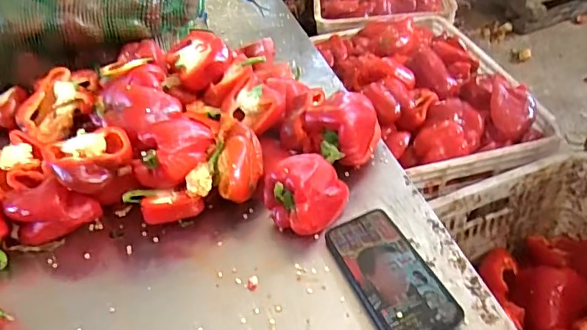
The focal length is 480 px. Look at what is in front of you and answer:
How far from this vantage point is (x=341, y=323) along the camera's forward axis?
18.67 inches

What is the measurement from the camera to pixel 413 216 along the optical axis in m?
0.568

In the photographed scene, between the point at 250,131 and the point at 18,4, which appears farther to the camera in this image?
the point at 18,4

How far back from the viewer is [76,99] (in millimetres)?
734

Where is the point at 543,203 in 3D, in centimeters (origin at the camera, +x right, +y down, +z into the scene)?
(41.8, 6.5, 80.9)

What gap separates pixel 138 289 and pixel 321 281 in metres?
0.202

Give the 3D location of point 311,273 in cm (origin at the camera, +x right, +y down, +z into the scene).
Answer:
(1.9, 11.7, 52.2)

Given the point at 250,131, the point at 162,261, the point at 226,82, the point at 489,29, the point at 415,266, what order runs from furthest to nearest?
1. the point at 489,29
2. the point at 226,82
3. the point at 250,131
4. the point at 162,261
5. the point at 415,266

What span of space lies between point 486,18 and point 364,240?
1399 mm

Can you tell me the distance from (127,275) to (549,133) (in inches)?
28.30

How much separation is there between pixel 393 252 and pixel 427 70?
518mm

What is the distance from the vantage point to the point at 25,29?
744 millimetres

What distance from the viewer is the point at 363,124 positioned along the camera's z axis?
61.9 centimetres

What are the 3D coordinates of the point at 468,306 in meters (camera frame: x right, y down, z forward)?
(0.172, 0.139, 0.476)

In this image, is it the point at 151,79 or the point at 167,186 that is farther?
the point at 151,79

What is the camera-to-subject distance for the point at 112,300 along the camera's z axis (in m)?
0.523

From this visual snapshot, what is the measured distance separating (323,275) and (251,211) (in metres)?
0.135

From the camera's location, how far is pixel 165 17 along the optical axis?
0.798 m

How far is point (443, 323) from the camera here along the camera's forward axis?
0.449 metres

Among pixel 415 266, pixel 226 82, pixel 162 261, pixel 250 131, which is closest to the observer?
pixel 415 266

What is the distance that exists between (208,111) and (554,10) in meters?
1.471

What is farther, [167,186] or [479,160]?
[479,160]

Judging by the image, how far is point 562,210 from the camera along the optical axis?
2.736 feet
